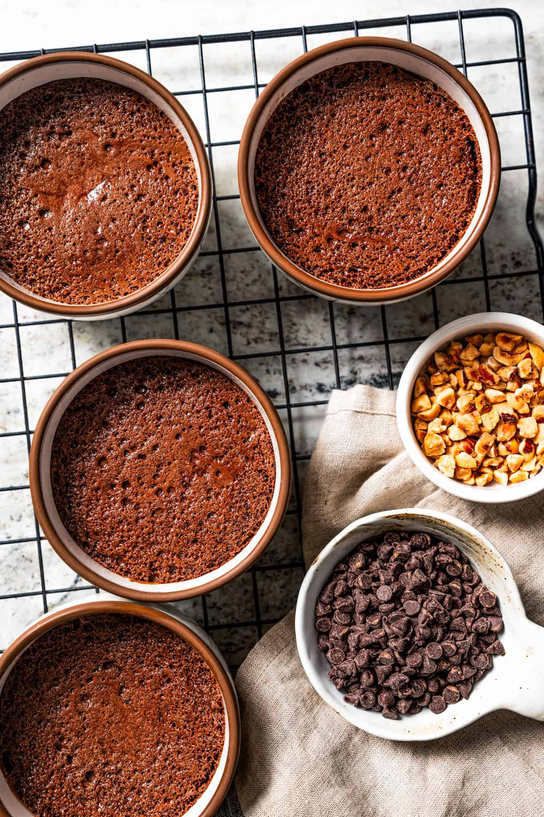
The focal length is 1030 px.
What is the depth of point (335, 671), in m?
0.397
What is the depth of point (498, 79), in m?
0.437
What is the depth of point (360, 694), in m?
0.395
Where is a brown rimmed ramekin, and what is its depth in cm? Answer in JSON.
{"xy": [414, 66], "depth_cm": 38.9}
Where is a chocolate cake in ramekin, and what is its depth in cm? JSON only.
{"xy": [368, 169], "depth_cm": 39.2}
